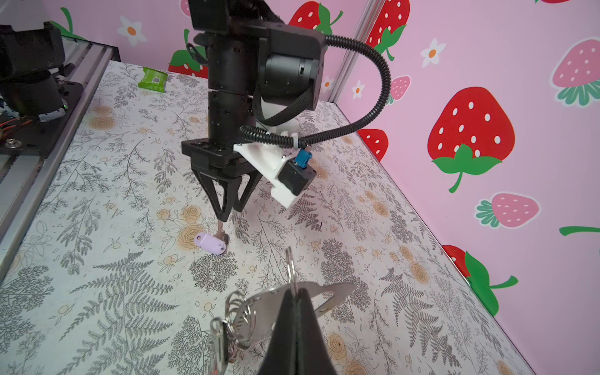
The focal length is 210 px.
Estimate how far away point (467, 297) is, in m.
0.42
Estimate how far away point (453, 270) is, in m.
0.46
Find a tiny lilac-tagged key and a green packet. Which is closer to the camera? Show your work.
Tiny lilac-tagged key: at (209, 242), depth ≈ 31.6 cm
Green packet: at (152, 82), depth ≈ 51.0 cm
Comparison: 31.6 < 51.0
Answer: tiny lilac-tagged key
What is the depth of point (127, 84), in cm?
49.5
